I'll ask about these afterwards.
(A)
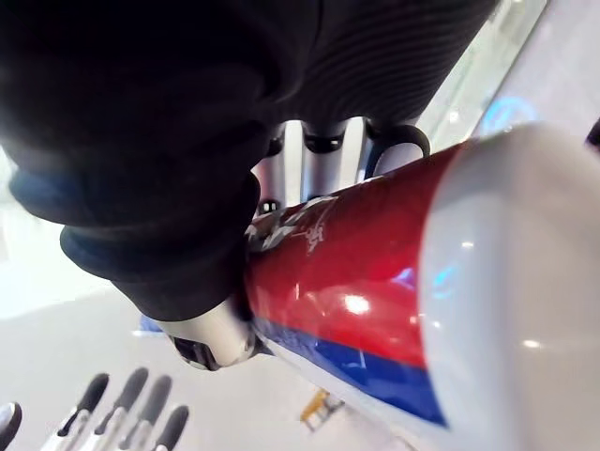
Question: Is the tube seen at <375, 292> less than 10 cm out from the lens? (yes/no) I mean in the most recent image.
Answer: Yes

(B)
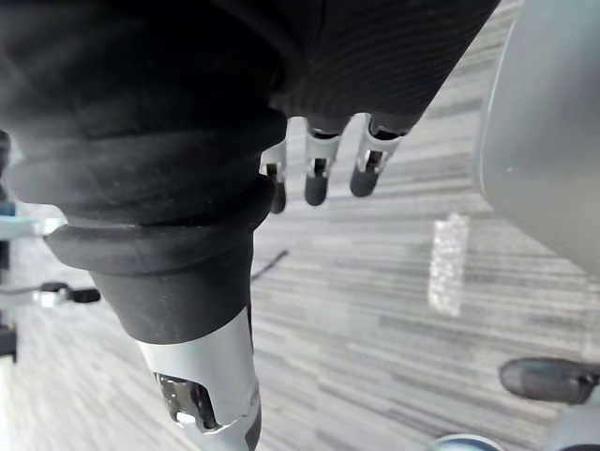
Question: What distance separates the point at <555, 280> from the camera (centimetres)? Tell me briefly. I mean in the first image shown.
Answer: About 4.4 cm from the camera.

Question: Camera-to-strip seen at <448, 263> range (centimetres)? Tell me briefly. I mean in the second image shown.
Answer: It's roughly 57.7 cm from the lens.

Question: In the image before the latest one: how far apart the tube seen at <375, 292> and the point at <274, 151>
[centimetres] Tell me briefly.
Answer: It comes to 7.3 cm.

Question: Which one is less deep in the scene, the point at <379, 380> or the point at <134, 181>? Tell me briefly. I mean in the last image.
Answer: It looks like the point at <134, 181> is nearer.

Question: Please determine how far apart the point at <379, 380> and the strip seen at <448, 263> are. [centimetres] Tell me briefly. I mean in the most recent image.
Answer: I get 31.1 cm.

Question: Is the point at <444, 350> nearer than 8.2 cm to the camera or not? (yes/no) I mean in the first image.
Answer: Yes

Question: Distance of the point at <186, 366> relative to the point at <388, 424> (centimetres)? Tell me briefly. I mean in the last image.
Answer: The distance is about 73.0 cm.

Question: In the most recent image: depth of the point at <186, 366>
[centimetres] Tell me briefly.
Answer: 7.5 cm.

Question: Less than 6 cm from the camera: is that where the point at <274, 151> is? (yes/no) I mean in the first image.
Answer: No

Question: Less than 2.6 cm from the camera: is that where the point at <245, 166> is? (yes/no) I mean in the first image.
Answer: No

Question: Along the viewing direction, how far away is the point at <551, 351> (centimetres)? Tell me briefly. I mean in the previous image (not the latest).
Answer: Estimated at 4.2 cm.

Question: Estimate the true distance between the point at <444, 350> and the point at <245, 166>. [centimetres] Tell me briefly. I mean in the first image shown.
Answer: Roughly 5.2 cm.

